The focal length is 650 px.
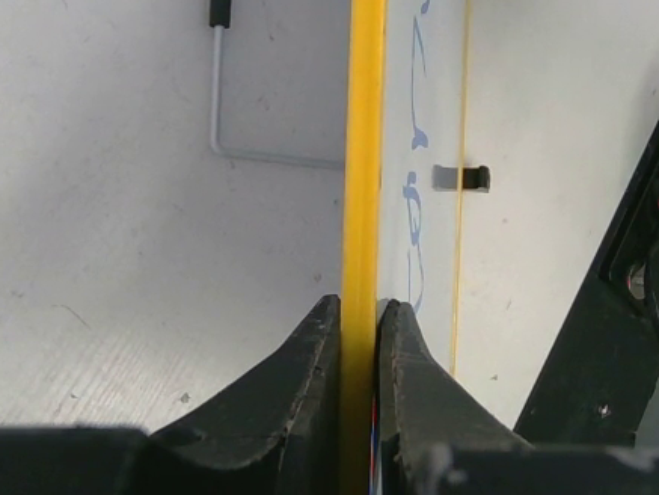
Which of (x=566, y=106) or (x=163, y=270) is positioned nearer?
(x=163, y=270)

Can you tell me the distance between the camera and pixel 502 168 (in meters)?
0.431

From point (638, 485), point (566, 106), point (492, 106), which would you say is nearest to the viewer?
point (638, 485)

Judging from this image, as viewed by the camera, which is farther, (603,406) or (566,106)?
(603,406)

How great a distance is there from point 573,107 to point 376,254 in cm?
39.6

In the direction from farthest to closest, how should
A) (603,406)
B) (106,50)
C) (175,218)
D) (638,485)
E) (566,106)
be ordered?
(603,406) > (566,106) > (175,218) > (106,50) > (638,485)

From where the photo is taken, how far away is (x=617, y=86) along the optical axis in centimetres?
48.5

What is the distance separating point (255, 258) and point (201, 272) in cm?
3.0

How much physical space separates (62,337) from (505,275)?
27.6 cm

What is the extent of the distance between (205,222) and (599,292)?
312 millimetres

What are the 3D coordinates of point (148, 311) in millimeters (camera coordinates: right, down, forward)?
(-86, 31, 323)

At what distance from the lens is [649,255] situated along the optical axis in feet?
1.654

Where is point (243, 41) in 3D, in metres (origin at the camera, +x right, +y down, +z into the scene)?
(-0.043, -0.105, 0.337)

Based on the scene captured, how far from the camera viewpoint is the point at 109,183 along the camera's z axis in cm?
31.1

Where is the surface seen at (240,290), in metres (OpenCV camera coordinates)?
(-0.045, 0.022, 0.346)

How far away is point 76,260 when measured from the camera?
0.306 meters

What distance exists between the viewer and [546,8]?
0.442 m

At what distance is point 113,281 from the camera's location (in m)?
0.315

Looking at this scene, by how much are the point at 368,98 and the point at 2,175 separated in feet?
0.740

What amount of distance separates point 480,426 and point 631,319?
0.486m

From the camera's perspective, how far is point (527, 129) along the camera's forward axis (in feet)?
1.445

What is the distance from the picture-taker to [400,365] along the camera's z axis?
0.330ft

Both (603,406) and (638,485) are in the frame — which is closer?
(638,485)
